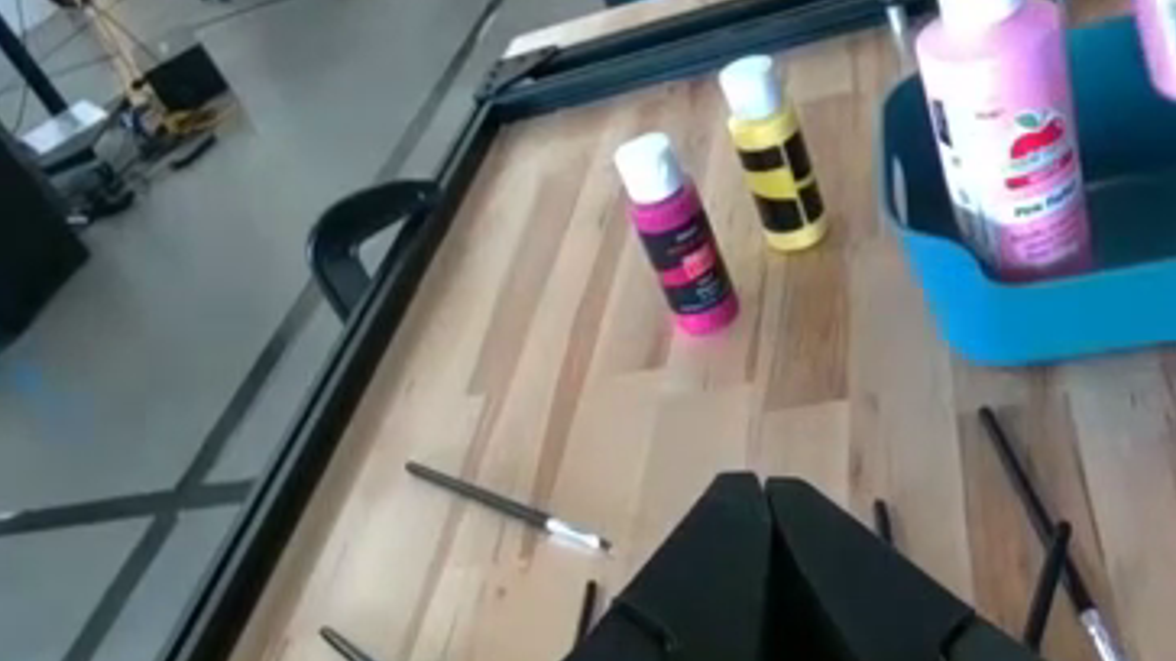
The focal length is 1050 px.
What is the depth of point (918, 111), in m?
0.469
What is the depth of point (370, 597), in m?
0.458
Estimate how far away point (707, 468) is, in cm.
44.8
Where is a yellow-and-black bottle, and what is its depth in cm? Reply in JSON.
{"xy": [769, 140], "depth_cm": 51.1}
